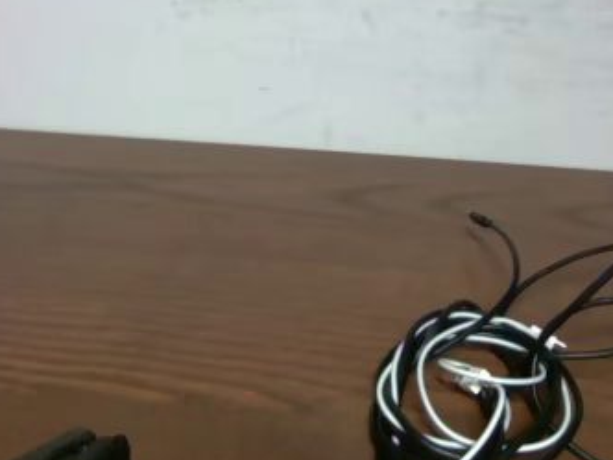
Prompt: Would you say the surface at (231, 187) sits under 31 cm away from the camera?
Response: nope

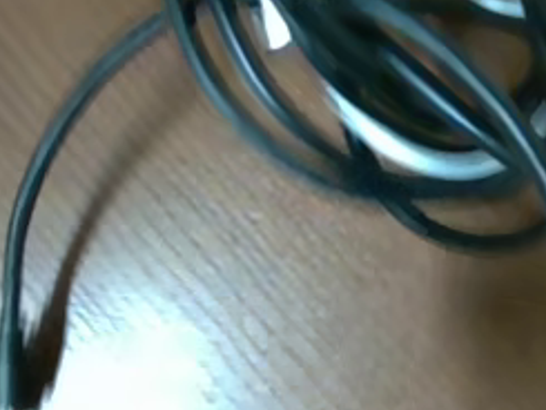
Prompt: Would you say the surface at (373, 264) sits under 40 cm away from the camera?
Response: yep

